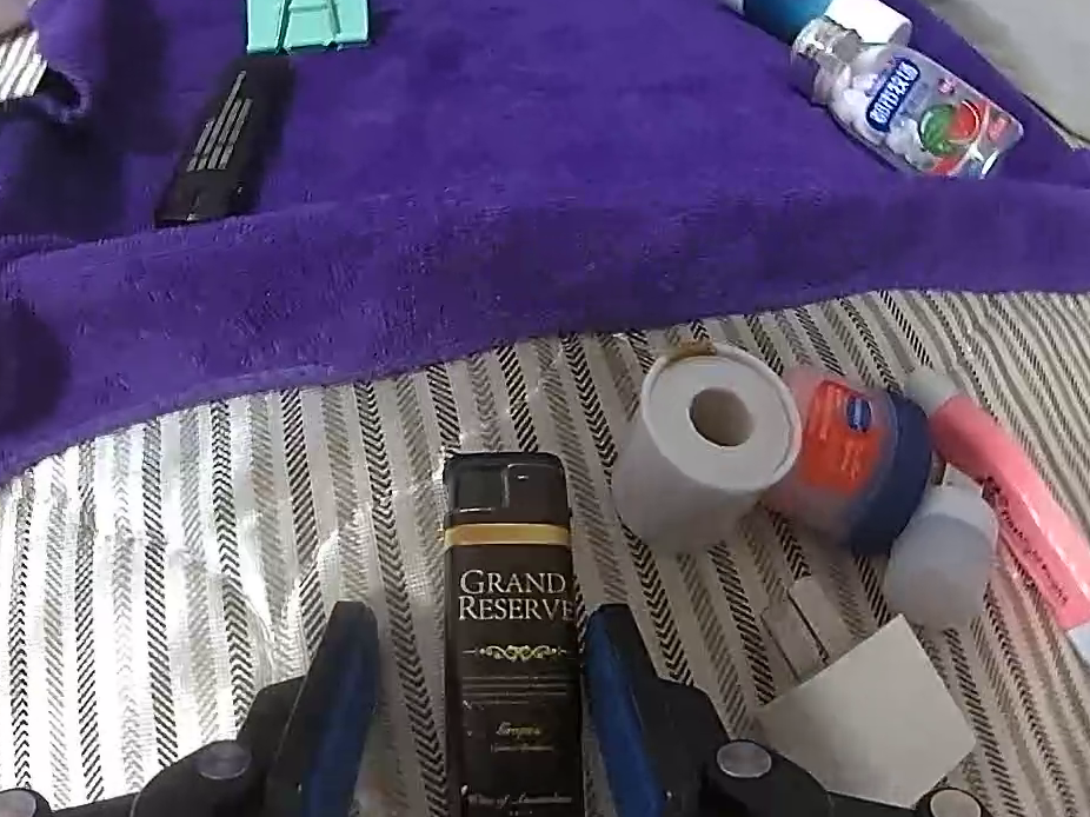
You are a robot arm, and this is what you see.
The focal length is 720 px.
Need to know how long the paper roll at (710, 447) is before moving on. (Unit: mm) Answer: It measures roughly 39 millimetres.
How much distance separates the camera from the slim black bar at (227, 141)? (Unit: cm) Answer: Roughly 17.0 centimetres from the viewpoint.
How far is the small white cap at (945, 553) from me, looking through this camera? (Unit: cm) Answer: Close to 11.6 centimetres.
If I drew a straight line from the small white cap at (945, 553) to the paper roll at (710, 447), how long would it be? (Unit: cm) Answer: About 5.4 centimetres, straight-line.
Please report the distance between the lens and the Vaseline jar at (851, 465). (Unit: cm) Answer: About 12.8 centimetres from the camera.
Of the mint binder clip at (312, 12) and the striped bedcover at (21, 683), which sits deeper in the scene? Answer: The mint binder clip lies farther out.
